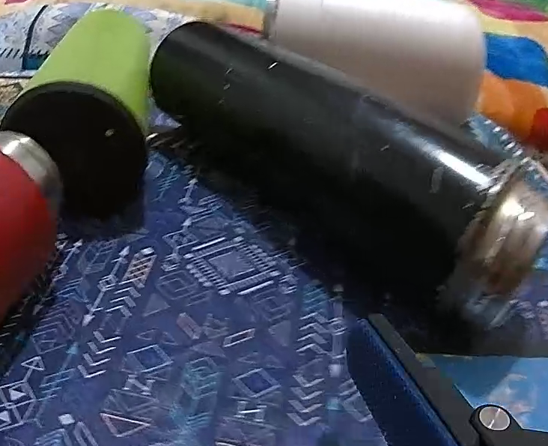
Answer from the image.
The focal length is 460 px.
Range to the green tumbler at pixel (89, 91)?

Close to 158 millimetres.

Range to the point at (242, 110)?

Close to 191 millimetres.

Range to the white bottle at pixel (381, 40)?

Close to 246 millimetres.

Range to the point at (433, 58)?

Close to 244 millimetres.

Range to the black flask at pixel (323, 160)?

Close to 167 millimetres.

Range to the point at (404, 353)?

Close to 99 millimetres.

